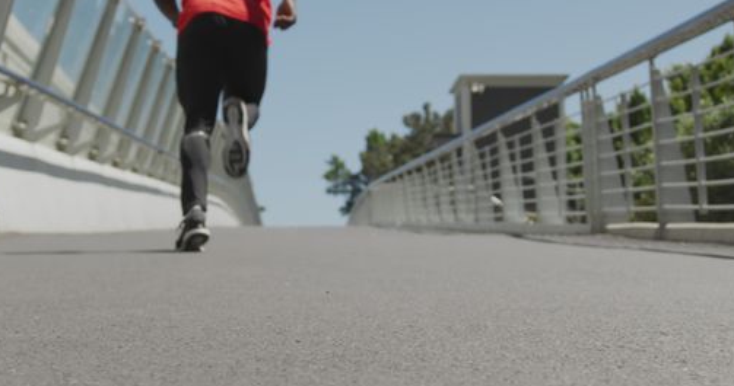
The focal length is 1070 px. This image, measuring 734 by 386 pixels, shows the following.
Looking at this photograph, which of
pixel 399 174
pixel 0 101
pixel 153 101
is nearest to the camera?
pixel 0 101

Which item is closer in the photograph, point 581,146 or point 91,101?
point 581,146

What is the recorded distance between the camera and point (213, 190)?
28513 millimetres

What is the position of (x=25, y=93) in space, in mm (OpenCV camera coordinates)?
(-3289, -956, 10140)

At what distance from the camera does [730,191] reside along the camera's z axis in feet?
106

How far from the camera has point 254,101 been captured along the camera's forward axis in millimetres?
6243

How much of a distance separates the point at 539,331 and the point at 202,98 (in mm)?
3848

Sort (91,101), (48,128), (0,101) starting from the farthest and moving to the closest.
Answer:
(91,101)
(48,128)
(0,101)

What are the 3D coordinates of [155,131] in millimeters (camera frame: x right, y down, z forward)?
(-4242, -1231, 21228)

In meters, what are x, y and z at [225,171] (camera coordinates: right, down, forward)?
(-0.86, -0.13, 6.43)

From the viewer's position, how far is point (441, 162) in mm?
18885

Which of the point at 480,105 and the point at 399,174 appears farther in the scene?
the point at 480,105

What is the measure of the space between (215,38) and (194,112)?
44cm

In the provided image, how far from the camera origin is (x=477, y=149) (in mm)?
15911

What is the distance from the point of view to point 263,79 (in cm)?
620

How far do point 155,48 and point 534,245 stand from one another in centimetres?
1296

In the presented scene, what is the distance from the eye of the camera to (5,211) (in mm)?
9579

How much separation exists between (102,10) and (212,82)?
934cm

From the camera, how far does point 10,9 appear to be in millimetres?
10813

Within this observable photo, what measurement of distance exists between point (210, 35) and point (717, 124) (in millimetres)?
37230

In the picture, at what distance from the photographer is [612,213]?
9724mm

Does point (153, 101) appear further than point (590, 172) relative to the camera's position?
Yes

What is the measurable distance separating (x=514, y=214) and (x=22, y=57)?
6096 millimetres
